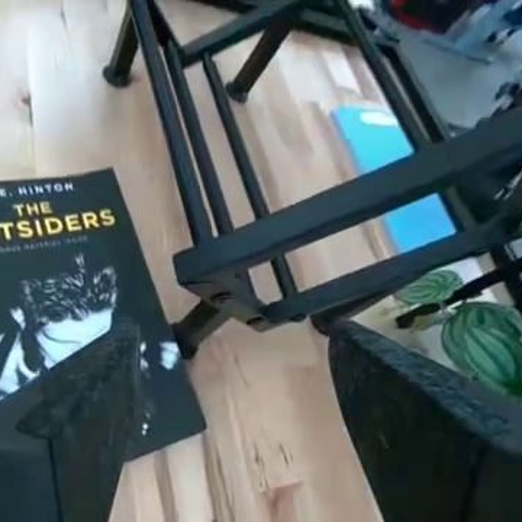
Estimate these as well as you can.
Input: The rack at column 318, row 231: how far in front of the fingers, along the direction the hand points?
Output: 0.108m
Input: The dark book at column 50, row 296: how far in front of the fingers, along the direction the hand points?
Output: 0.186m
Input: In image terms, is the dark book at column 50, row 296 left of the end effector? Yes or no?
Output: yes
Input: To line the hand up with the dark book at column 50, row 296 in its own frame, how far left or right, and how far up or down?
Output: left by 0.109m, down by 0.077m
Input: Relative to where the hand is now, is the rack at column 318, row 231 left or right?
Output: right
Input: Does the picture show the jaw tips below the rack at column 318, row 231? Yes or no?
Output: yes
